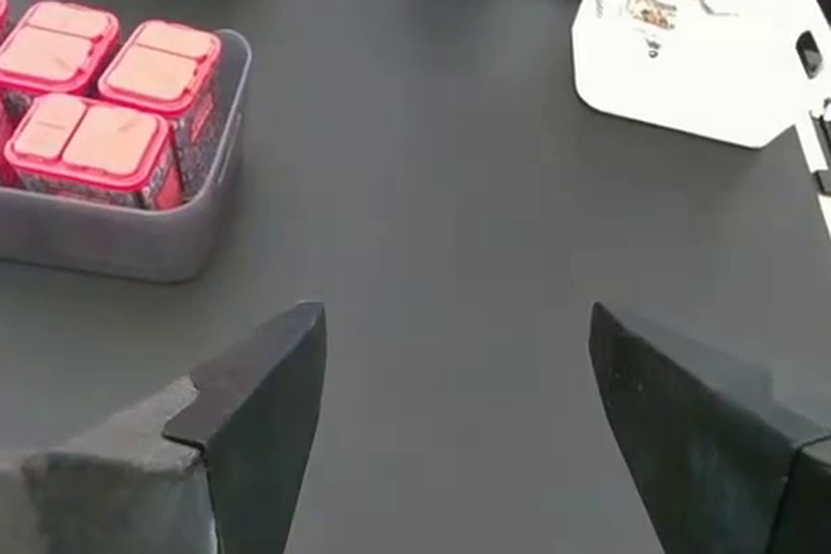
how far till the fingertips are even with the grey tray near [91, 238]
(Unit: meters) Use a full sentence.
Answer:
In the pointing direction, the distance still to close between the jaws and the grey tray near [91, 238] is 0.179 meters.
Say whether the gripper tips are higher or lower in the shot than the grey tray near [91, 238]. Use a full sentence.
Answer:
In the shot, the gripper tips appear lower than the grey tray near [91, 238].
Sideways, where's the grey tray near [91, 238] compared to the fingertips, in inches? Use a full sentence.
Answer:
Relative to the jaws, the side-to-side position of the grey tray near [91, 238] is 6.6 inches left.
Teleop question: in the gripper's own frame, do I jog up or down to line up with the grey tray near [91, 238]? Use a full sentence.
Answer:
In the gripper's frame, the vertical direction toward the grey tray near [91, 238] is down.
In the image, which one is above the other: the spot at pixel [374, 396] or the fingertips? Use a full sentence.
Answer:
The fingertips appear above the spot at pixel [374, 396] in the image.
